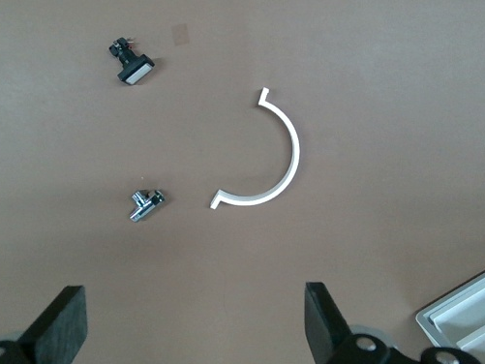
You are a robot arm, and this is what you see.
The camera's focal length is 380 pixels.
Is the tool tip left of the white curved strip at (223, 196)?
yes
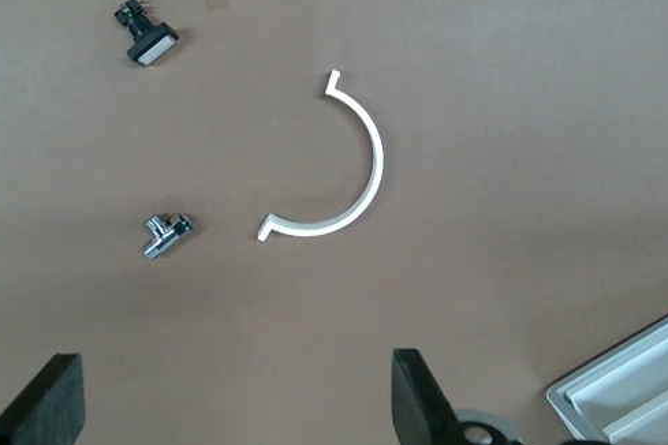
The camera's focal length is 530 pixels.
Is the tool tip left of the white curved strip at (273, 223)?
yes
